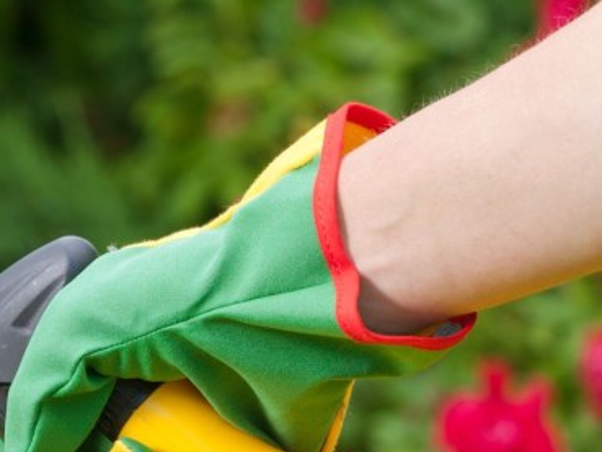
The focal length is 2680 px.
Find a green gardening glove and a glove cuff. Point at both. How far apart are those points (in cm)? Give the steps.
Green gardening glove: at (219, 323), depth ~ 84.2 cm
Glove cuff: at (338, 252), depth ~ 80.9 cm
Difference across the image ~ 3.8 cm
Depth difference = 84.2 - 80.9 = 3.3 cm
Straight-line distance = sqrt(difference across the image**2 + depth difference**2) = sqrt(3.8**2 + 3.3**2) = 5.0 cm
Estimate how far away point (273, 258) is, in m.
0.824
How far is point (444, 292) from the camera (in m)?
0.801
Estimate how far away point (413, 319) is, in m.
0.819
